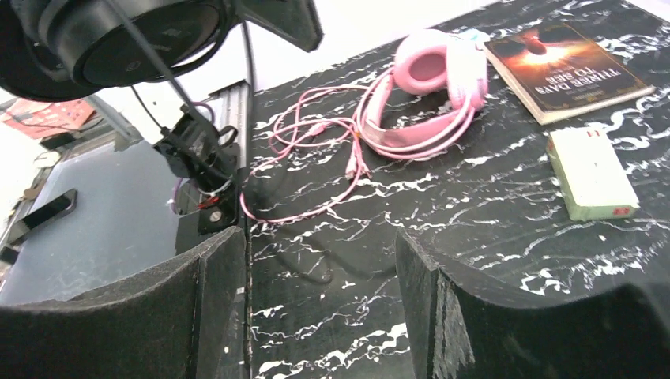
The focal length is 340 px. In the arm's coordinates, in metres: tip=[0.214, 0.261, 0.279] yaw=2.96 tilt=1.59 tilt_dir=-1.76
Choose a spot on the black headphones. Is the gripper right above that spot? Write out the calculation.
Black headphones: at (77, 69)
Going straight down, the gripper lands at: (405, 377)
Offset right in the image ~ -0.068 m
Offset up in the image ~ 0.035 m
Image right, in the arm's axes = (cos(yaw), sin(yaw)) = (cos(2.96), sin(2.96)) = (-0.984, 0.181)
Image up, in the arm's axes = (-sin(yaw), cos(yaw)) = (-0.181, -0.984)
Move = offset right * image right + offset up * image up = -0.068 * (-0.984, 0.181) + 0.035 * (-0.181, -0.984) = (0.061, -0.047) m
Target = tip + move = (0.214, 0.261) + (0.061, -0.047) = (0.275, 0.214) m
Length of the move = sqrt(0.061**2 + (-0.047)**2) = 0.077 m
Lined up (within 0.02 m)? 0.077 >= 0.02, so no
